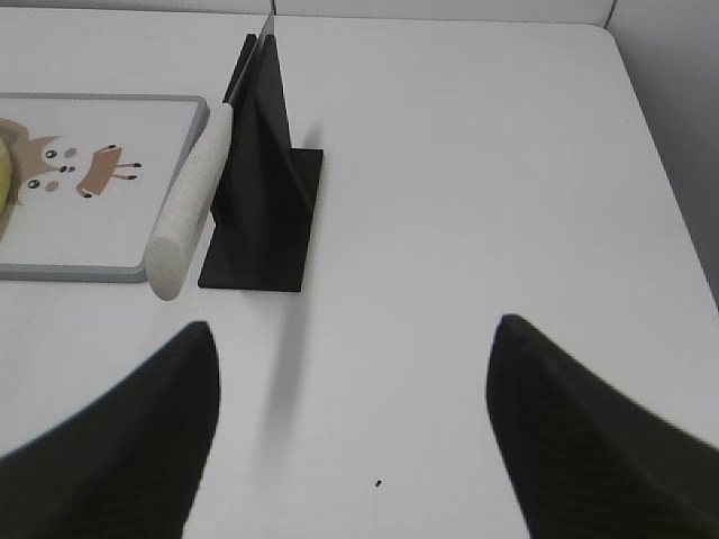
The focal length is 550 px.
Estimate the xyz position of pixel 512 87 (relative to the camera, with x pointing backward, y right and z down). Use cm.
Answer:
(-58.1, 15.9, -17.0)

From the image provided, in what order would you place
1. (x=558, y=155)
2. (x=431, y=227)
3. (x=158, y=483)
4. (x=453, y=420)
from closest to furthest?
1. (x=158, y=483)
2. (x=453, y=420)
3. (x=431, y=227)
4. (x=558, y=155)

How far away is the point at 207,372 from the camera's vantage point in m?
0.11

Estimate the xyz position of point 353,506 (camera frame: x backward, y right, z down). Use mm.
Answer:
(-332, -5, 155)

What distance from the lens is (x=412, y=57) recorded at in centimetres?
61.7

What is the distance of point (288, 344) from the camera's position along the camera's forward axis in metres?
0.40

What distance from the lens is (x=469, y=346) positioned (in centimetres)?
39.6

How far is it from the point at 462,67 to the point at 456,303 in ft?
1.00

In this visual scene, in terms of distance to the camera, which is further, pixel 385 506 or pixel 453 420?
pixel 453 420

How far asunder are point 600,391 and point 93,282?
425 mm

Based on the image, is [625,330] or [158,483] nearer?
[158,483]

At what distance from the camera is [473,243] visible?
1.489ft

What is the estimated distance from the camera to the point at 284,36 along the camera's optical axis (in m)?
0.65

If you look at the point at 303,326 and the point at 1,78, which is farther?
the point at 1,78

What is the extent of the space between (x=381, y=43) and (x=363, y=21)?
50 millimetres

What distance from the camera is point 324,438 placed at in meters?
0.36

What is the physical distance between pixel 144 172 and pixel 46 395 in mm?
210

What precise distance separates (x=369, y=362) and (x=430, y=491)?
93mm

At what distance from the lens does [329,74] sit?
23.60 inches

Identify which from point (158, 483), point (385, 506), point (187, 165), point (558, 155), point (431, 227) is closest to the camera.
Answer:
point (158, 483)

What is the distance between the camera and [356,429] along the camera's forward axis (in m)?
0.36

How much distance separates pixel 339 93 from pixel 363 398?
0.34 m

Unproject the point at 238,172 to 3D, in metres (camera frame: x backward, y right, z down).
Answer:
(-0.354, -0.079, -0.049)
